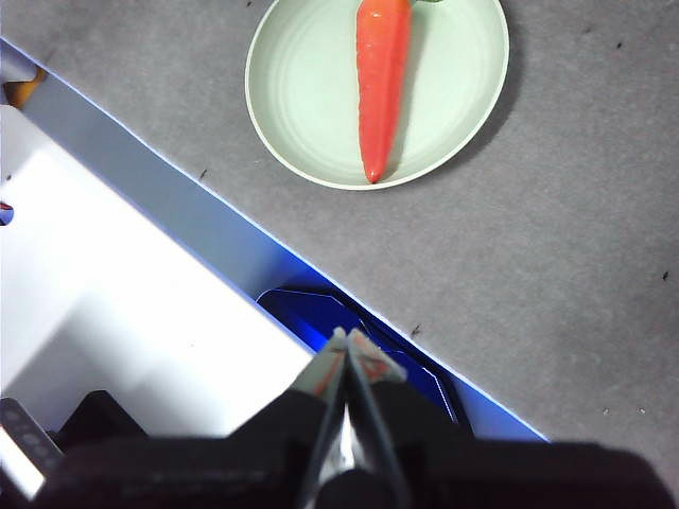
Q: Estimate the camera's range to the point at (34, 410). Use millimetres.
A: The camera is 400 millimetres from the point at (34, 410).
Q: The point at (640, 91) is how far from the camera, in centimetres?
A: It's about 32.8 centimetres away.
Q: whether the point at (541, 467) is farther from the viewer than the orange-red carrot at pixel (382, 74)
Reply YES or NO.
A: NO
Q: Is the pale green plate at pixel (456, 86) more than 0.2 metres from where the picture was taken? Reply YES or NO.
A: YES
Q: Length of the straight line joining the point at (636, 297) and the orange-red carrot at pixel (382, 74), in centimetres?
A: approx 22.5 centimetres
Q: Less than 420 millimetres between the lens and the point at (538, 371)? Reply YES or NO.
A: YES
